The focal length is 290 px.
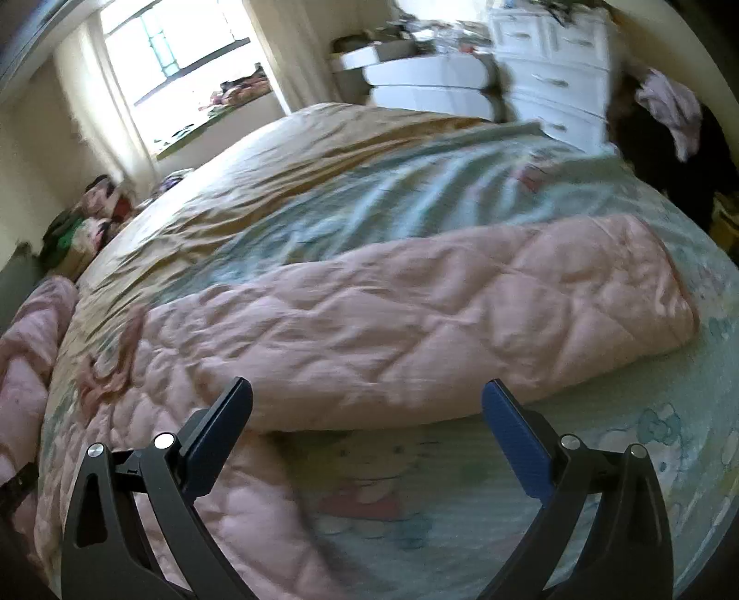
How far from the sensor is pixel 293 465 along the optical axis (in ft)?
0.59

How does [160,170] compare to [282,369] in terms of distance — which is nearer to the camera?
[282,369]

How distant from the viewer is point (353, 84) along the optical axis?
204.8cm

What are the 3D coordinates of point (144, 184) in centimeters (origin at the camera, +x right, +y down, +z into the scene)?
(-189.0, -99.8, 167.3)

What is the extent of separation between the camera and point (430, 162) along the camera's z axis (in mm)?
375

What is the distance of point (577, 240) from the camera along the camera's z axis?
7.24 inches

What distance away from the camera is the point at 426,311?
0.616 ft

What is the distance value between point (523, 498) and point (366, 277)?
19.2cm

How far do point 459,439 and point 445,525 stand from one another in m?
0.06

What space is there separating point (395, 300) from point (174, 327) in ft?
0.92

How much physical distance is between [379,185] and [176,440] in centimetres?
37.7

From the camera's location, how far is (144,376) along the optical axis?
26.5cm

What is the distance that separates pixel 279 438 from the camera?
0.642 ft

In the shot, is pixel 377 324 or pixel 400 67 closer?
pixel 377 324

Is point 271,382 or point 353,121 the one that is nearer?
point 271,382

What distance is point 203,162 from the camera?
2042 mm

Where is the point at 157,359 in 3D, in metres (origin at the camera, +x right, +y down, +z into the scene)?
(-0.256, 0.068, 0.270)

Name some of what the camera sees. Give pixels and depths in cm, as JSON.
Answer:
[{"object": "pale blue cartoon-print sheet", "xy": [462, 499], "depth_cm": 13.3}]
